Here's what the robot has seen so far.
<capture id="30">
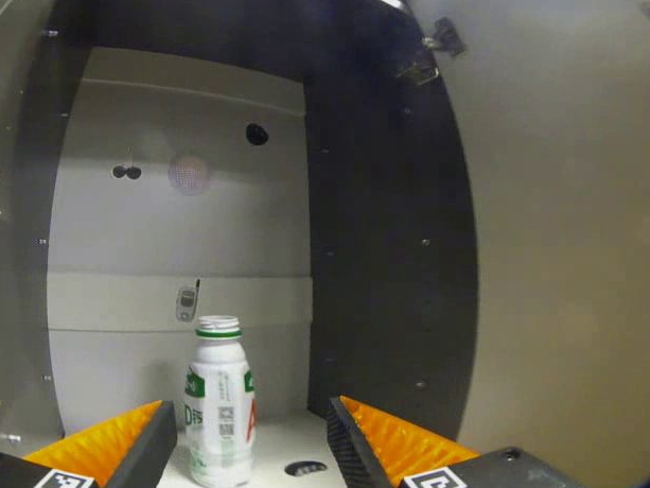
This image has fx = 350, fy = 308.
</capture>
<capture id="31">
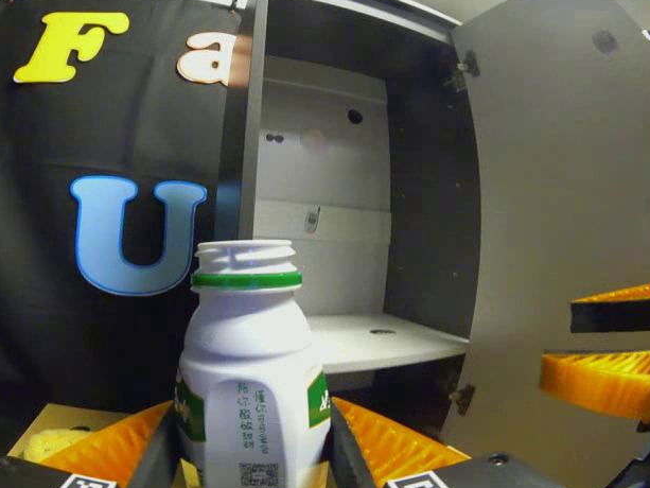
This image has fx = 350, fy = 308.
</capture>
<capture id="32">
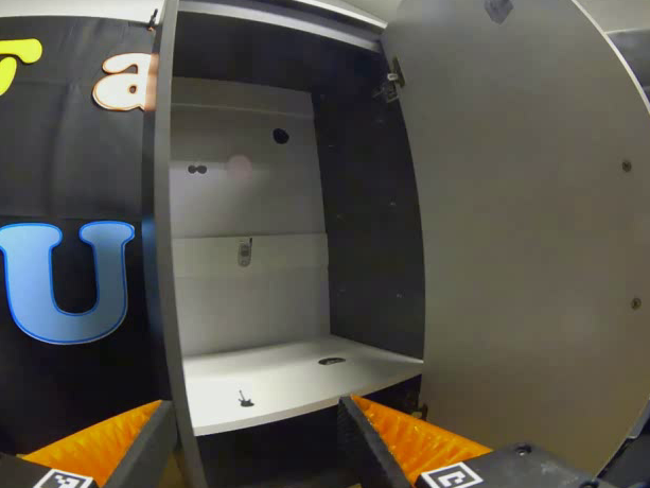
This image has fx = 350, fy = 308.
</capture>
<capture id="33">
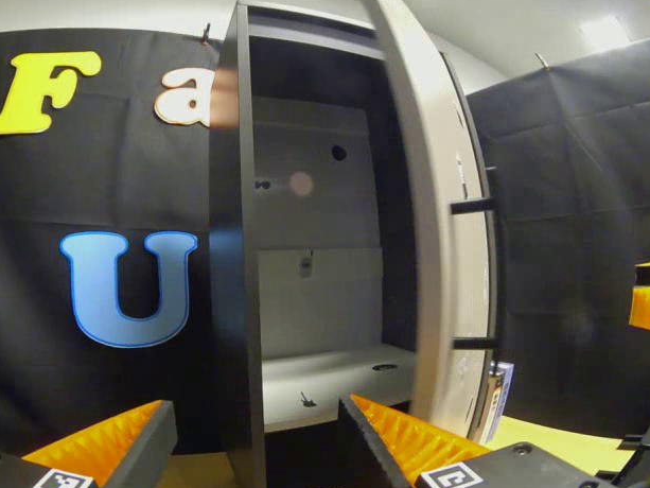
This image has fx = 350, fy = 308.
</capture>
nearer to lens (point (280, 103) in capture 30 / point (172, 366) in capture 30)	Point (172, 366) in capture 30
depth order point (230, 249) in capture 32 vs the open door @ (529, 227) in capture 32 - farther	Point (230, 249) in capture 32
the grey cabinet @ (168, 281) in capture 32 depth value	26.4 centimeters
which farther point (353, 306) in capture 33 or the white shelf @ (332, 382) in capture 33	Point (353, 306) in capture 33
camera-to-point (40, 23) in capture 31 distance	49.9 centimeters
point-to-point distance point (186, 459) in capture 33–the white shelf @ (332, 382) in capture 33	52.7 centimeters
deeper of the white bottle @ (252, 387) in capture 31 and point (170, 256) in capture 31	Point (170, 256) in capture 31
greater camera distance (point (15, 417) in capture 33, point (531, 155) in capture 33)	Point (531, 155) in capture 33
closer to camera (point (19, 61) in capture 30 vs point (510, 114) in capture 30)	Point (19, 61) in capture 30
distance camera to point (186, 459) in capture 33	64.4 centimeters
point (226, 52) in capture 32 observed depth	48.2 centimeters
